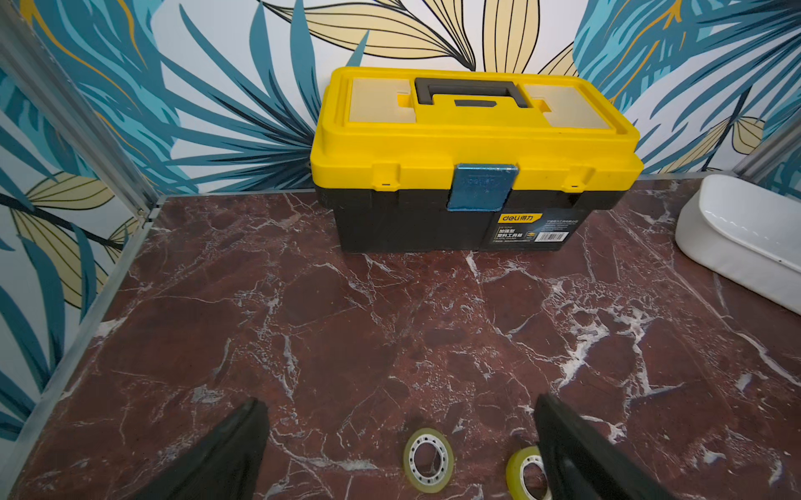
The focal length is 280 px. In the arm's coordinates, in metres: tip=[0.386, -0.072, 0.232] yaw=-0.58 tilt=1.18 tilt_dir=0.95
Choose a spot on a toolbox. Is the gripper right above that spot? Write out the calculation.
Toolbox: at (454, 160)
Going straight down, the gripper lands at: (376, 469)
Error right in the picture ≈ 0.061 m
Error up in the picture ≈ 0.225 m
Picture right, in the arm's axes = (cos(yaw), sin(yaw)) = (cos(-0.58), sin(-0.58)) = (0.836, -0.548)
Picture up, in the arm's axes = (-sin(yaw), cos(yaw)) = (0.548, 0.836)
Move = error right × picture right + error up × picture up = 0.061 × (0.836, -0.548) + 0.225 × (0.548, 0.836) = (0.174, 0.155) m
Target = tip + move = (0.386, -0.072) + (0.174, 0.155) = (0.560, 0.083) m
Length of the move = √(0.174² + 0.155²) = 0.233 m
Lined up (within 0.02 m)? 0.233 ≥ 0.02, so no
